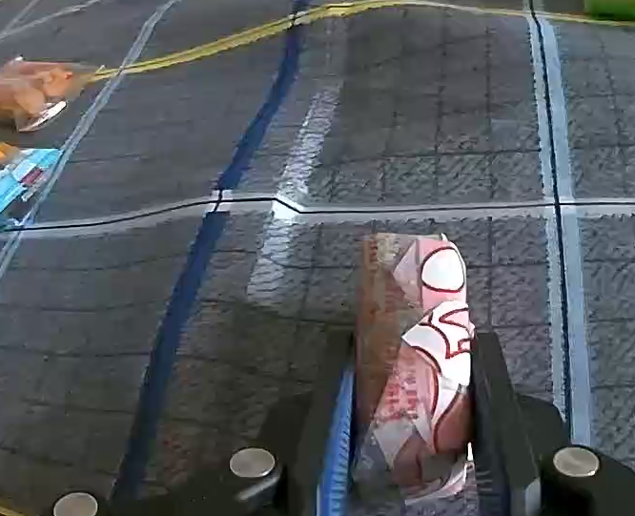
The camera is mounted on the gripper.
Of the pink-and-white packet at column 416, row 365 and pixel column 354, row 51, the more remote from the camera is pixel column 354, row 51.
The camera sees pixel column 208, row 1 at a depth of 0.312 metres.
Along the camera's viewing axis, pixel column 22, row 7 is 0.458 metres out.
